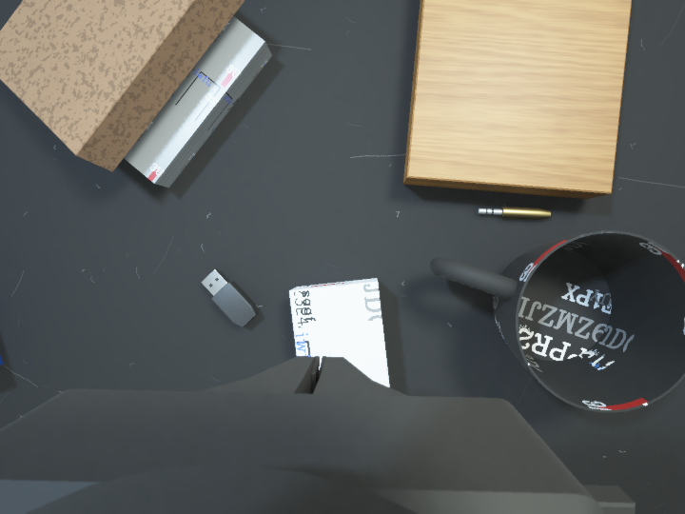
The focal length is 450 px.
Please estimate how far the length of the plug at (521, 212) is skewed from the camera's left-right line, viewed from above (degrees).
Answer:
3
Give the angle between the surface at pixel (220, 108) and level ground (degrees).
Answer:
90
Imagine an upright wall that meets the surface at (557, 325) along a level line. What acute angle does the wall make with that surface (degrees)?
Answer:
90
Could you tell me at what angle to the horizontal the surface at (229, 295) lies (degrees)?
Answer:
0
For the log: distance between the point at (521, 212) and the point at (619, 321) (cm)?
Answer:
8.2
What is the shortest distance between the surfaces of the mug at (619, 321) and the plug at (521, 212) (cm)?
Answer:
1.7
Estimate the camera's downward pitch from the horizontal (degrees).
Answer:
86
